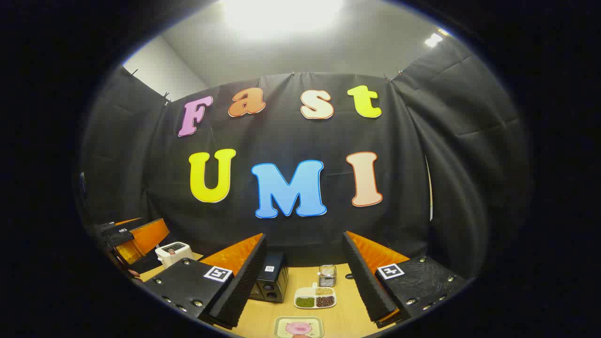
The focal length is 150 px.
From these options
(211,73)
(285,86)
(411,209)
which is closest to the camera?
(411,209)

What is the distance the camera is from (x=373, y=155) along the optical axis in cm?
69.9

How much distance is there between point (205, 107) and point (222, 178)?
1.833 feet

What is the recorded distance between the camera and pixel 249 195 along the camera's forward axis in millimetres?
693

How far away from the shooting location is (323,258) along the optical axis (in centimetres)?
65.7

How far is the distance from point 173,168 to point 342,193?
3.266ft

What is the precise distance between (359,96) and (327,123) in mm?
313

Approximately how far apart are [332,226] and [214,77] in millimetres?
2492

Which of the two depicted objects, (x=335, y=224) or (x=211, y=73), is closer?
(x=335, y=224)

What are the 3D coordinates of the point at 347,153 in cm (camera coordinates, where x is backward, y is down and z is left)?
(-70.4, -10.2, -22.6)

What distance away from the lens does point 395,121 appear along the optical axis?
703mm

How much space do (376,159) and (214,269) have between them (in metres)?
0.783

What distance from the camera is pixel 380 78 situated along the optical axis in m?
0.773

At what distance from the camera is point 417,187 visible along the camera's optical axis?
63.1cm

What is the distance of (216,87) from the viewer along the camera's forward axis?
2.509 feet

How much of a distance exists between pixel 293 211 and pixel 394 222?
0.546m

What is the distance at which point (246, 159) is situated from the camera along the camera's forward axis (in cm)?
70.9

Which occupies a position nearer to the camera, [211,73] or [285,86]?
[285,86]

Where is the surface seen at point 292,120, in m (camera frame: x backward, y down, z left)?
(-0.729, -0.302, 0.046)

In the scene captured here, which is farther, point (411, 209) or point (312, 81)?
point (312, 81)

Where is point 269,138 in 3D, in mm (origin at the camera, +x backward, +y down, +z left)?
(-719, -192, 159)

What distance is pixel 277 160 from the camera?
2.313 ft

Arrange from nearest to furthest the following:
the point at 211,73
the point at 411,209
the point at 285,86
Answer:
the point at 411,209 < the point at 285,86 < the point at 211,73
